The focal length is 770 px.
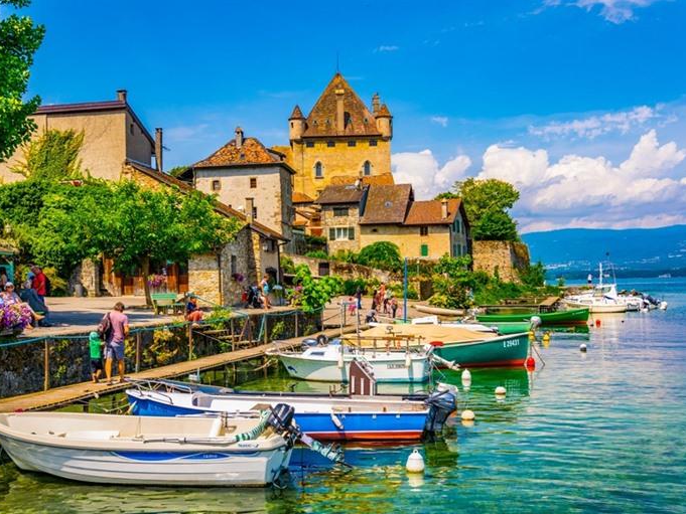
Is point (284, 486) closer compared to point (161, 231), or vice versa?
point (284, 486)

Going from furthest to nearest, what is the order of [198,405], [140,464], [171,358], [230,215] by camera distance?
[230,215], [171,358], [198,405], [140,464]

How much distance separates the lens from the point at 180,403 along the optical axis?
18744 millimetres

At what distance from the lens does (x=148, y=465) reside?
1465 cm

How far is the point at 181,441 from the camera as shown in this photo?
1451cm

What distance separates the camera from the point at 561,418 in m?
21.9

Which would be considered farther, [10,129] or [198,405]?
[10,129]

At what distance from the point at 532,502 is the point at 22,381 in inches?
508

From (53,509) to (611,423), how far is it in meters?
14.4

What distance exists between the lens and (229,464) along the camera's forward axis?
14.6m

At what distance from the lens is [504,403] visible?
24450 mm

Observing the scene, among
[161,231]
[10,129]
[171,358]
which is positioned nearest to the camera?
[10,129]

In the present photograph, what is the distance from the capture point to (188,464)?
574 inches

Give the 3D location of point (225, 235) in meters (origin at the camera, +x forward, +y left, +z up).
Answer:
(40.83, 6.23, 1.12)

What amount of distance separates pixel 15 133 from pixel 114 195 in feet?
46.0

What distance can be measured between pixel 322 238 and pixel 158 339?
49.8 metres

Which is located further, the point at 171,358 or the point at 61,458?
the point at 171,358

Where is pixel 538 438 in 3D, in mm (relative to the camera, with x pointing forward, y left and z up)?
(19383, -4869, -4519)

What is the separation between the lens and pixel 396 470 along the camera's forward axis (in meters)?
16.6

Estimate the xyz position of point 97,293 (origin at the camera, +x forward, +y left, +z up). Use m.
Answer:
(44.91, 14.34, -2.11)

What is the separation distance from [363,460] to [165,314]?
18265 millimetres

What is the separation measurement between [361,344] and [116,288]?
19.9 meters

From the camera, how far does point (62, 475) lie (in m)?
15.1
